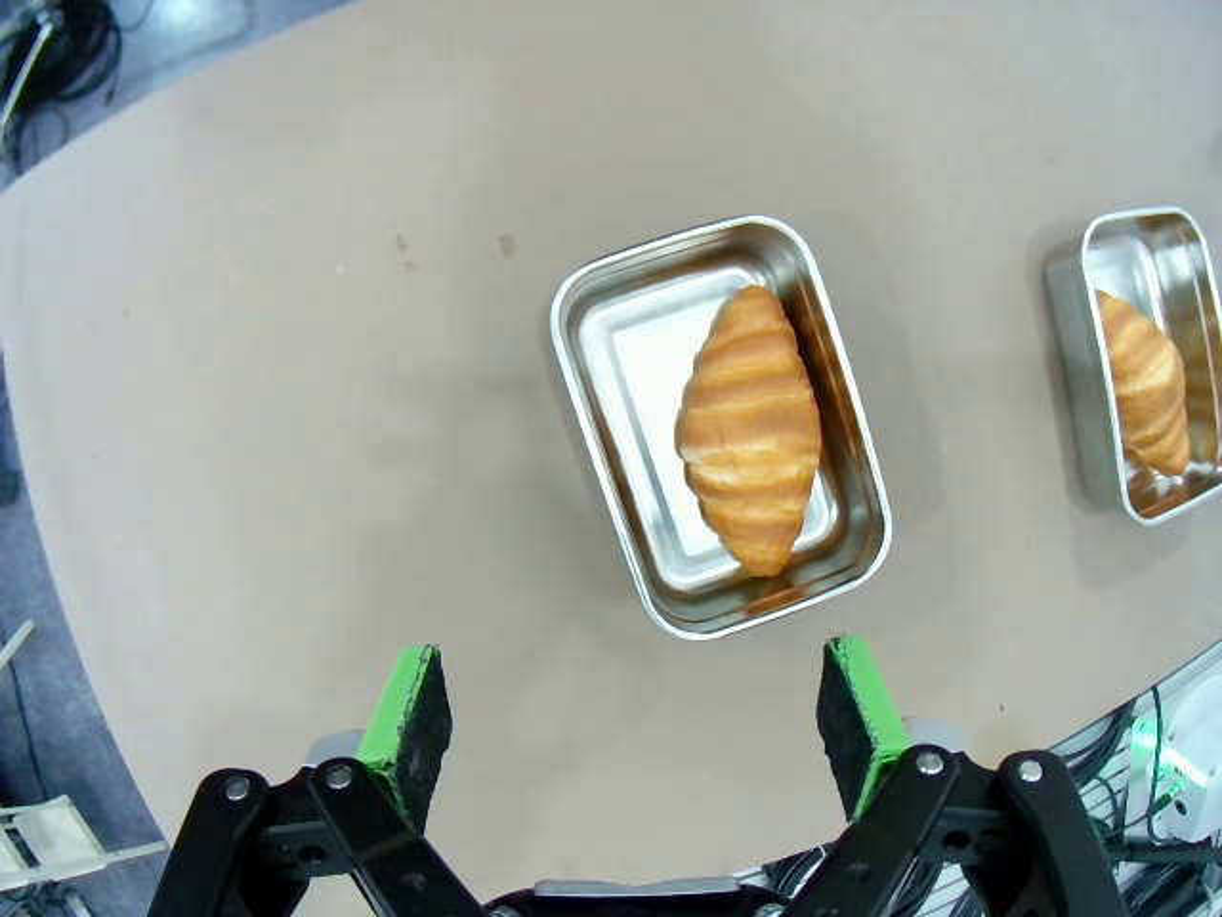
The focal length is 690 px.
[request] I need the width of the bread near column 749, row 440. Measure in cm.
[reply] 6.9 cm
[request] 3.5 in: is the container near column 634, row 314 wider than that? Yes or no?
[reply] yes
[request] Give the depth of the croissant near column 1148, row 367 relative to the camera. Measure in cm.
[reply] 31.9 cm
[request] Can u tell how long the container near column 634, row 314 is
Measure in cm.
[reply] 19.0 cm
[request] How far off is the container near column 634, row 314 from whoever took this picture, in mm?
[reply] 356 mm
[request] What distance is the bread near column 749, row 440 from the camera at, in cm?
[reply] 32.1 cm
